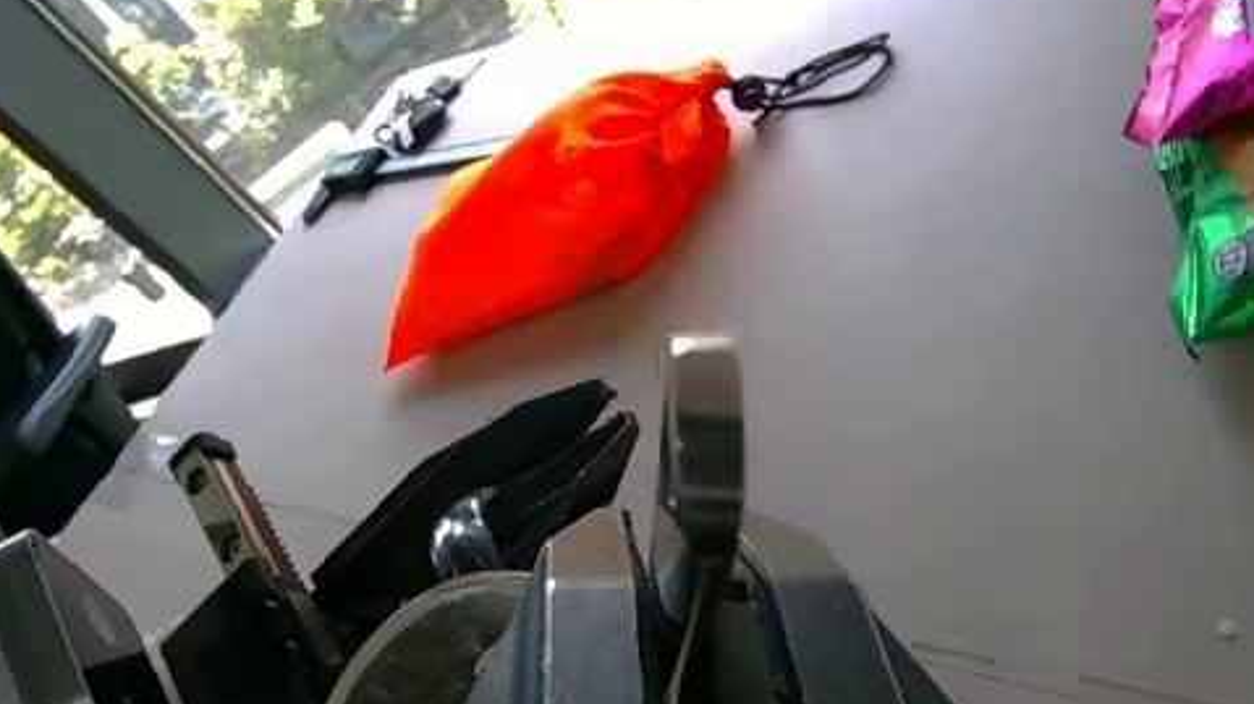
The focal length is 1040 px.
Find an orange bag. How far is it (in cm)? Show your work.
Location: (543, 226)
Opposite edges: (391, 331), (716, 107)
Size in the image = √((716 − 391)² + (331 − 107)²) = 395 px
Physical size ≈ 19.6 cm
Distance = focal length × physical size ÷ size in the image = 1040 × 19.6 ÷ 395 = 51.6 cm
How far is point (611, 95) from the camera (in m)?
0.47
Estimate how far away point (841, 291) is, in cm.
39.5
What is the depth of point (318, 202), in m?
0.80
